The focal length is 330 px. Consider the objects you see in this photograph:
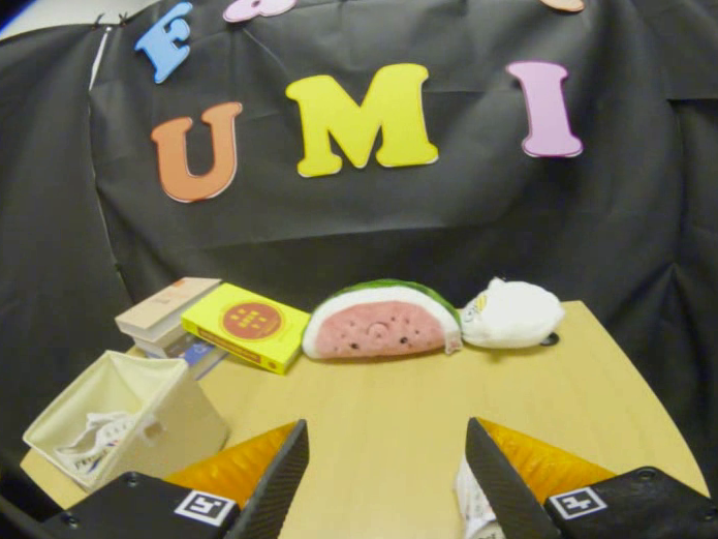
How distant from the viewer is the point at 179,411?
0.356 meters

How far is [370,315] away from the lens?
1.909 ft

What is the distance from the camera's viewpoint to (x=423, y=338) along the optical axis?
0.580m

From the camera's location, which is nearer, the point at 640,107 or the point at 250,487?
the point at 250,487

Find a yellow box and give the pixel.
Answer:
(246, 325)

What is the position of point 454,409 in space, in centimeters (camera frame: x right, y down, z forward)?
(13.7, 23.8, 43.9)

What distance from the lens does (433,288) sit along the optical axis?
84.8cm

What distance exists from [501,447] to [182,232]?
1028 millimetres

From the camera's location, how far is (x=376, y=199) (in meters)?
0.799

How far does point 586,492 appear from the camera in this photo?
2.16 inches

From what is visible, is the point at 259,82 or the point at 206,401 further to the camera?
the point at 259,82

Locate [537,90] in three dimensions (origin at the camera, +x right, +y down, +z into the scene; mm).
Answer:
(425, -518, 618)

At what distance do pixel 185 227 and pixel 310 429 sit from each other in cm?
77.1

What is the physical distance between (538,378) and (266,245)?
2.442 feet

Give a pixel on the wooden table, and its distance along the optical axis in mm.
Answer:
[384,387], 523 mm

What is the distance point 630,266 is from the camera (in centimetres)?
71.3

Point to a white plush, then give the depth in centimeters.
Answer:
(513, 312), 51.8 centimeters

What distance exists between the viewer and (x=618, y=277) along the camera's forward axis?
73.3cm

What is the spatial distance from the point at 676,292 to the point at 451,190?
2.476ft

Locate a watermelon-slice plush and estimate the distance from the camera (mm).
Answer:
[381,322], 580 mm

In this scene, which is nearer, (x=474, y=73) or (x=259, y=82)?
(x=474, y=73)

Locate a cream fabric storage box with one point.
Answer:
[134,418]
